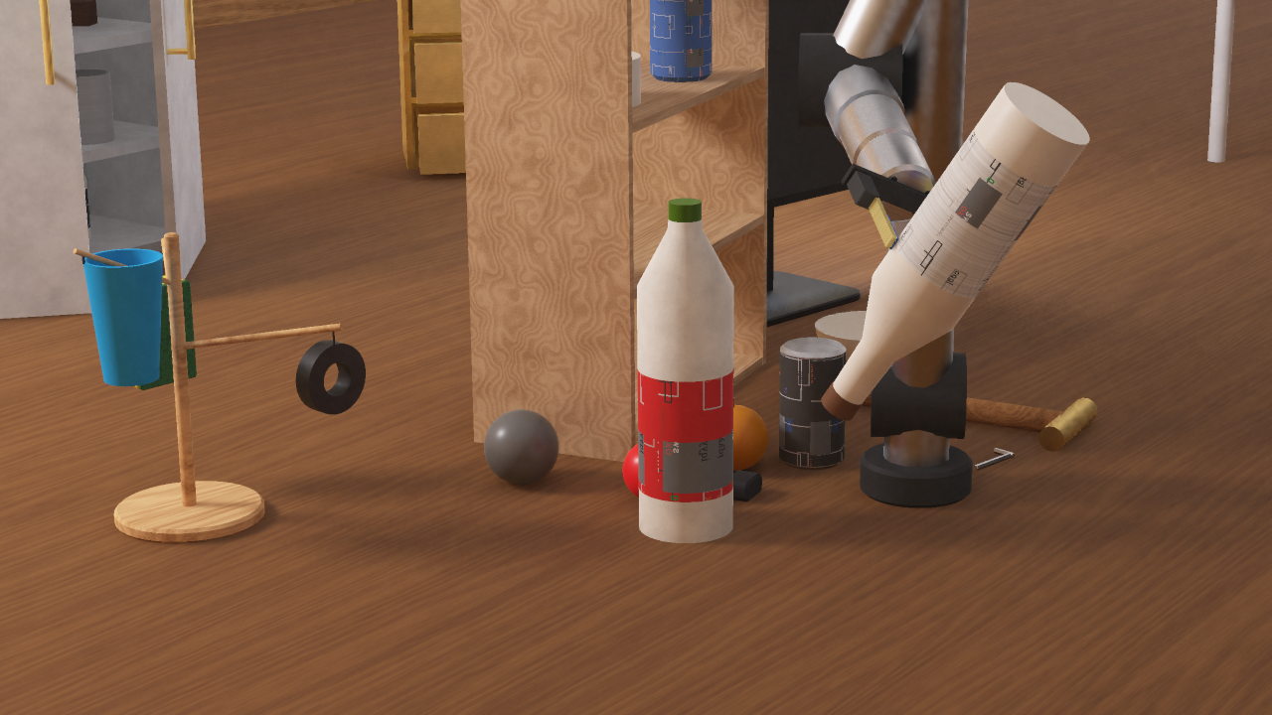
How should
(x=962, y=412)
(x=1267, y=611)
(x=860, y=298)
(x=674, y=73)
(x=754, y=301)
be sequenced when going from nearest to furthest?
(x=1267, y=611) < (x=962, y=412) < (x=674, y=73) < (x=754, y=301) < (x=860, y=298)

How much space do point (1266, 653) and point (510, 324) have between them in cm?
84.7

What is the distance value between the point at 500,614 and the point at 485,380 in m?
0.465

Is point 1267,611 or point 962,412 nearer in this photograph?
point 1267,611

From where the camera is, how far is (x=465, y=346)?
2739mm

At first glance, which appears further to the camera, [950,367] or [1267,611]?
[950,367]

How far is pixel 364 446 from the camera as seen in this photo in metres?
2.379

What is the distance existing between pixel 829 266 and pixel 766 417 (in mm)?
675

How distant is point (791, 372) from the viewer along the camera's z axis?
227.1cm

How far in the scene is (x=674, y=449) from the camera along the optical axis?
207.7cm

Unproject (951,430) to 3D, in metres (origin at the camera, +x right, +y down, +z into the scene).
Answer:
(0.300, 0.070, 2.180)

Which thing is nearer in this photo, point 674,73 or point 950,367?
point 950,367

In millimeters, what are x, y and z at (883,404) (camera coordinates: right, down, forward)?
(235, 45, 2169)

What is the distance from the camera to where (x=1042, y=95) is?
1.742 meters

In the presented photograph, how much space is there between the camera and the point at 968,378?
2.591m

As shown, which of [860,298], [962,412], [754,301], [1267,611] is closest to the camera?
[1267,611]

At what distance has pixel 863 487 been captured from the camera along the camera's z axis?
221.8 centimetres

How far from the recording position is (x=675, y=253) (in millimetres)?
2046

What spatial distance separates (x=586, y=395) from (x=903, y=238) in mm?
625

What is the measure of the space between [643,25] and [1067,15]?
3.027m

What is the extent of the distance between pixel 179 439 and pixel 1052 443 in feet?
2.875

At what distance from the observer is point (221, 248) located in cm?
322.9

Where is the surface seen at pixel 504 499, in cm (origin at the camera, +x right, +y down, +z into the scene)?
(-12.8, 13.7, 222.1)
